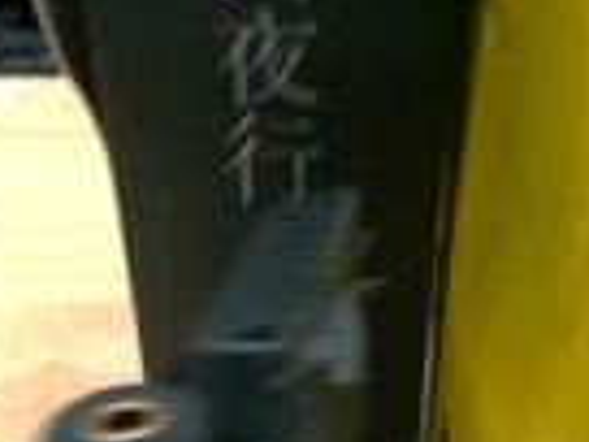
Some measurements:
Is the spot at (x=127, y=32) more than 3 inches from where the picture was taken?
Yes.

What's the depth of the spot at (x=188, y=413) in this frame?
Approximately 3.1 inches.

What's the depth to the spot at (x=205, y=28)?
Approximately 4.0 inches.

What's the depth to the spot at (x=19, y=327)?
Approximately 10.1 inches.

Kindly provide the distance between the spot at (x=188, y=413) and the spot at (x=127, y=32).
Approximately 1.8 inches.

